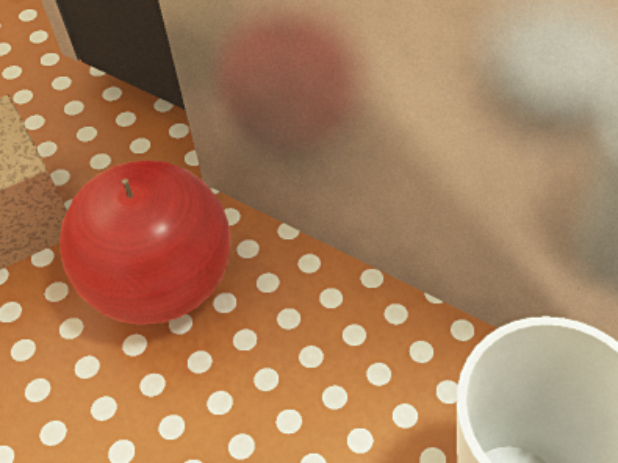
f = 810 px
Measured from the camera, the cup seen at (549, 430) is 33 cm away.
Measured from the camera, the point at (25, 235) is 41 cm away.
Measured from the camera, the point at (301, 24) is 30 cm away.
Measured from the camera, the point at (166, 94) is 45 cm away.
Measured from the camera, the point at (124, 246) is 34 cm away.
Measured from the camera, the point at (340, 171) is 36 cm away.
